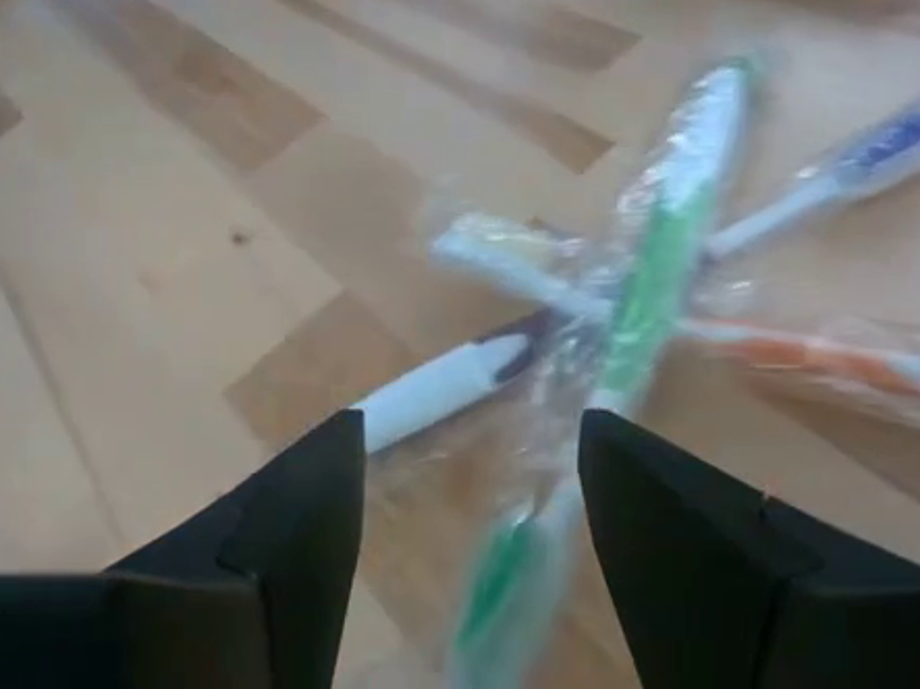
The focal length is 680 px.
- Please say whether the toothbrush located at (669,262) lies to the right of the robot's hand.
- yes
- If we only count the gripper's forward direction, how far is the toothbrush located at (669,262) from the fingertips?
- approx. 5.4 cm
